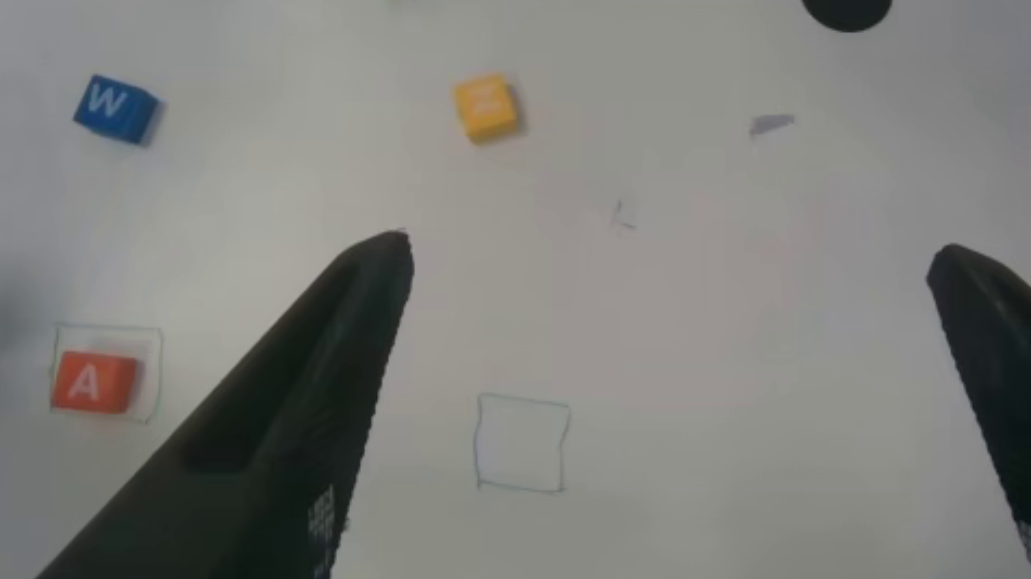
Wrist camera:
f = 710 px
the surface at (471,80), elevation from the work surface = 16 millimetres.
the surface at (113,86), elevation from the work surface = 17 millimetres.
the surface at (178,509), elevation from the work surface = 312 millimetres.
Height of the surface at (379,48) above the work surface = 0 millimetres.
